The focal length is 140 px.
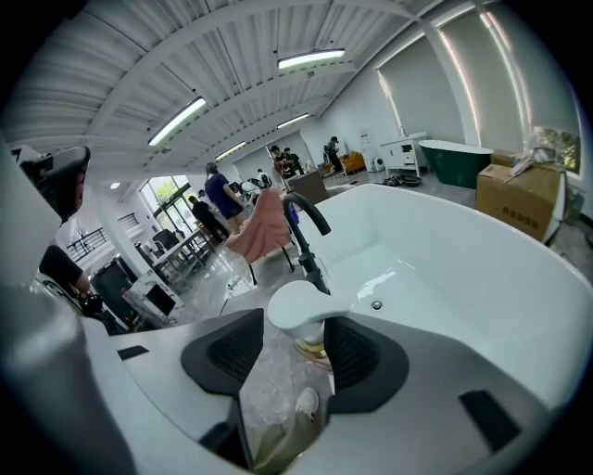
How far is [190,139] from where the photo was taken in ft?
8.047

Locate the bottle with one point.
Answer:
(298, 311)

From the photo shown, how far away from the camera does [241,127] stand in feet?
10.935

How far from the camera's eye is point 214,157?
4.151m

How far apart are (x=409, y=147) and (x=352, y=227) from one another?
2.513 meters

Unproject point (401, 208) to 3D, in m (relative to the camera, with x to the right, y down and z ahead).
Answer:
(0.672, -0.195, 0.749)

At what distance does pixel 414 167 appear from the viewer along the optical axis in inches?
81.07

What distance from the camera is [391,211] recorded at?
0.849 metres

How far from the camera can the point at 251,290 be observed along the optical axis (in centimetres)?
146.7

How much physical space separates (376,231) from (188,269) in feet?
10.430

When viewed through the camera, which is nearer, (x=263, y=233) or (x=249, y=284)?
(x=263, y=233)

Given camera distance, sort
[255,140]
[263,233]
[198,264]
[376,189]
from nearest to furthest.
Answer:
[376,189], [263,233], [198,264], [255,140]

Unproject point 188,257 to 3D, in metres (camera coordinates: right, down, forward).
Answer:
(-2.542, 0.437, 2.823)

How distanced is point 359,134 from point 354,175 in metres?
1.364

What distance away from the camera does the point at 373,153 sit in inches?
132.44

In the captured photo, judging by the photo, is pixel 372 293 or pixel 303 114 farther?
pixel 303 114

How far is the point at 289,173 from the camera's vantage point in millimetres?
3650

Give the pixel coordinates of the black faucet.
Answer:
(310,263)

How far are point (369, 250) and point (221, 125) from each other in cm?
421.5

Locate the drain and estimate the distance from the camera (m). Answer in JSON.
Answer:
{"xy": [376, 305], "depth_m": 0.709}
